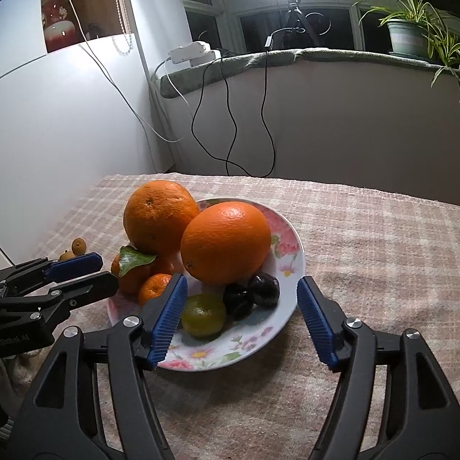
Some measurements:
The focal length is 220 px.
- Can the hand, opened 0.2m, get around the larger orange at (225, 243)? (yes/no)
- yes
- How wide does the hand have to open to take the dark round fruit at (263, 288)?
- 0.022m
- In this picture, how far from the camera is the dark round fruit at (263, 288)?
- 0.141m
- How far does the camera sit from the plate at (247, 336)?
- 0.128m
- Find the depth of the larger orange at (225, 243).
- 0.147m
